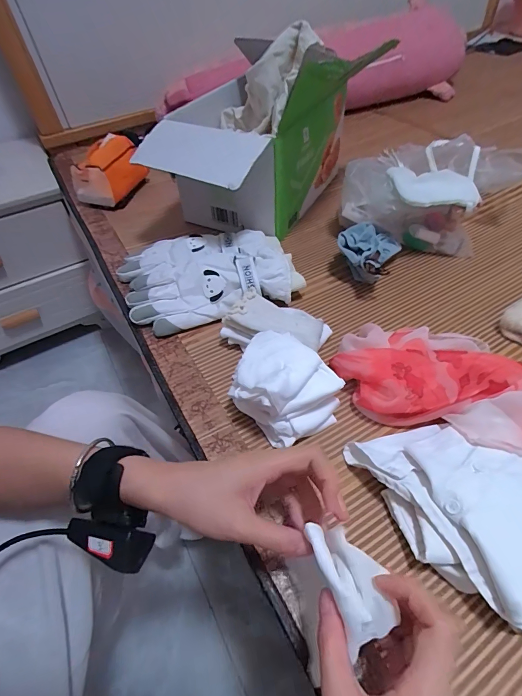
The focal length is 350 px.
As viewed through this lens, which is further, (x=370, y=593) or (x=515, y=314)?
(x=515, y=314)

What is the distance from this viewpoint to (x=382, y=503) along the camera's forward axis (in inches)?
13.52

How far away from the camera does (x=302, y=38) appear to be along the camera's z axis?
22.00 inches

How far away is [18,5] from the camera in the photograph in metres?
0.980

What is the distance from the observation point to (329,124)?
0.651 m

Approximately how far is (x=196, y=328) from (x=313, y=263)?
24.1 cm

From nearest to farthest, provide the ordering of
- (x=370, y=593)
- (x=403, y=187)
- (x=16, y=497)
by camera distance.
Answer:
(x=370, y=593)
(x=16, y=497)
(x=403, y=187)

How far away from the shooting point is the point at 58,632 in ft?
1.173

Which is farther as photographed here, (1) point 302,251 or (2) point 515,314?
(1) point 302,251

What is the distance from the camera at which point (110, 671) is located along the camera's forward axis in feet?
2.014

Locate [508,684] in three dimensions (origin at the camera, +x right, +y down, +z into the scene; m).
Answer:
(0.182, 0.248, 0.260)

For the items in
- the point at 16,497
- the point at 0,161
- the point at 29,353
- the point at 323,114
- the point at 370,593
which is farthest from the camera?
the point at 29,353

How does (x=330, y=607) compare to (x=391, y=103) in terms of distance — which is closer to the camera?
(x=330, y=607)

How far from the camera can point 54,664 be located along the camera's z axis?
0.357 meters

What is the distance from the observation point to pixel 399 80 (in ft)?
3.198

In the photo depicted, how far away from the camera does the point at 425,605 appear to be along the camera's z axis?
19.6 cm

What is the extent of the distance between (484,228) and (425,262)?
152 mm

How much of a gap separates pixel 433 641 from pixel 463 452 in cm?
19.1

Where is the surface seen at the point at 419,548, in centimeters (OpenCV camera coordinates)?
(13.4, 16.9, 29.8)

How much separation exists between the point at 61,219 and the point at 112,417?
0.709m

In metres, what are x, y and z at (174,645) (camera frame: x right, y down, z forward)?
(-0.156, 0.535, 0.636)

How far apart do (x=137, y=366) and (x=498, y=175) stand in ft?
3.209

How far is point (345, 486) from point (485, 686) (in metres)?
0.166
